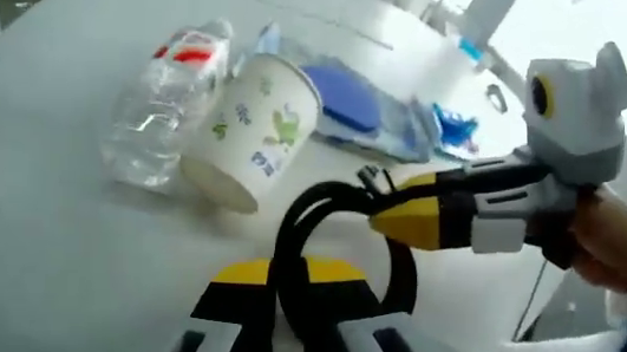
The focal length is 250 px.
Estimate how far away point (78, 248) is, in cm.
10.7
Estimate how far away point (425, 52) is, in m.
0.571
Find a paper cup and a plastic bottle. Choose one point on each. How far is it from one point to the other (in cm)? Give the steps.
Paper cup: at (249, 138), depth ≈ 12.5 cm
Plastic bottle: at (163, 105), depth ≈ 13.3 cm
Gap in the image plane ≈ 5.6 cm
Depth gap = 13.3 - 12.5 = 0.8 cm
Straight-line distance = √(gap in the image plane² + depth gap²) = √(5.6² + 0.8²) = 5.7 cm
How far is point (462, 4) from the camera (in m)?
2.099
